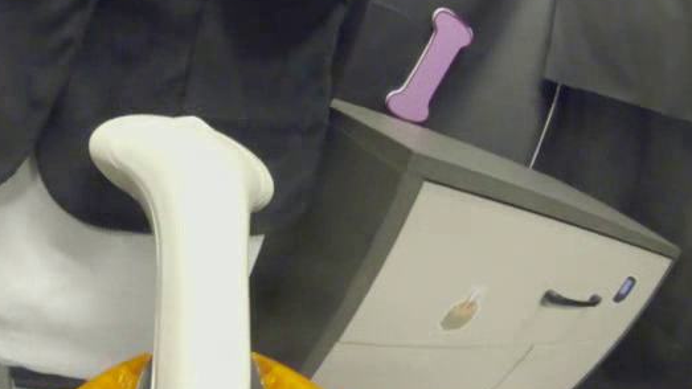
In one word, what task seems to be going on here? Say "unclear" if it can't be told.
Unclear
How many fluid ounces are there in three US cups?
Three US cups hold 24 US fluid ounces.
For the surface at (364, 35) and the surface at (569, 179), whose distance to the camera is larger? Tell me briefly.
The surface at (569, 179) is further.
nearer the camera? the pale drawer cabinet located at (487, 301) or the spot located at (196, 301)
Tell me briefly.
That would be the spot located at (196, 301).
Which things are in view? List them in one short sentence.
There is a cream-coloured object with a wide rounded end, a purple bone-shaped item, a pale cabinet with a dark top, dark cloth, and something orange at the bottom edge.
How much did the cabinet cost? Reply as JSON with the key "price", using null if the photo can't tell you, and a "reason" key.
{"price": null, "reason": "The photo doesn't show what it cost."}
